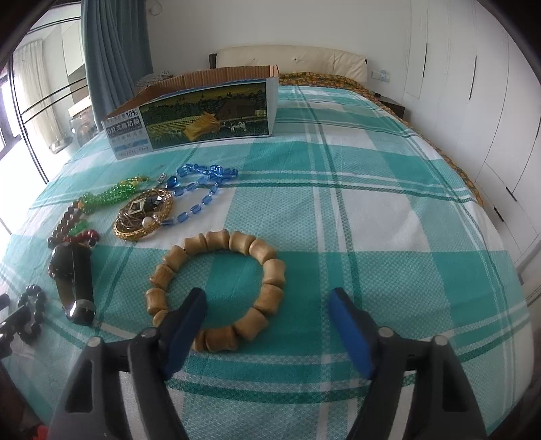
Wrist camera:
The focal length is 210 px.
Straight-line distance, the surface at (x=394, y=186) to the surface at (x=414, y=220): 5 cm.
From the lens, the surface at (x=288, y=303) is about 12 cm away.
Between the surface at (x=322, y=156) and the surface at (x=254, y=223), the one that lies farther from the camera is the surface at (x=322, y=156).
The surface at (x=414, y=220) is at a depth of 16 cm.
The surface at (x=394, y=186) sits 19 cm from the camera.
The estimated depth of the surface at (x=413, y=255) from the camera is 13 cm.
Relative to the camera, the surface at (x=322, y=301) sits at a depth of 12 cm.
